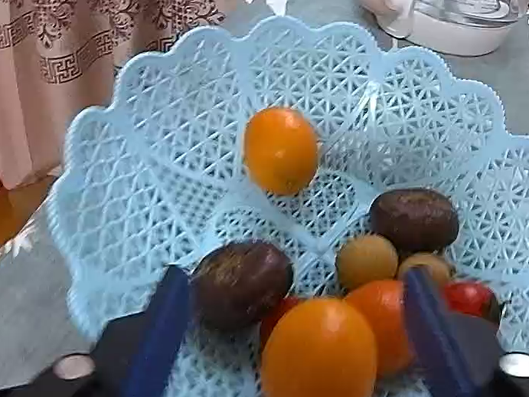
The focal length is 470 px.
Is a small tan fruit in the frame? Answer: yes
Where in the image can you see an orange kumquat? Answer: column 282, row 149
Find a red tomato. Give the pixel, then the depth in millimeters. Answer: column 473, row 298, 161 mm
